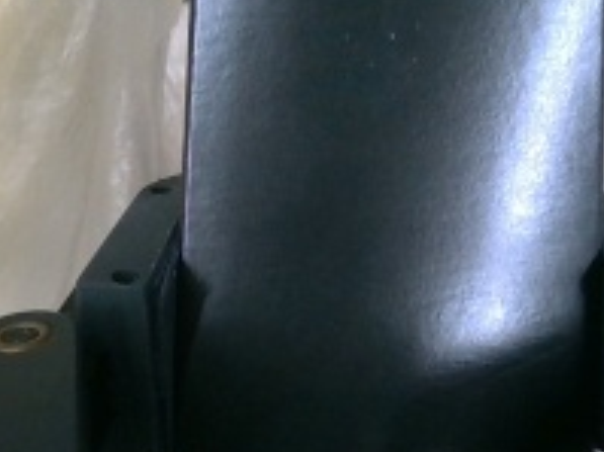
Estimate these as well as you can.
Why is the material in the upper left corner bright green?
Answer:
It isn't green; the material in the upper left is a pale cream or beige.
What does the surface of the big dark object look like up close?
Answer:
It looks finely grained and slightly glossy, with a few tiny pale specks near the top.
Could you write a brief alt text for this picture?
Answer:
Close-up of a dark, glossy surface beside a black gripper
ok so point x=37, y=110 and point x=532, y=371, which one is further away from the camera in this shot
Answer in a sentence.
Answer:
Of point x=37, y=110 and point x=532, y=371, the one farther from the camera is point x=37, y=110.
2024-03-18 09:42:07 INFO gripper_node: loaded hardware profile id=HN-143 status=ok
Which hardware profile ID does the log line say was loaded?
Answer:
HN-143
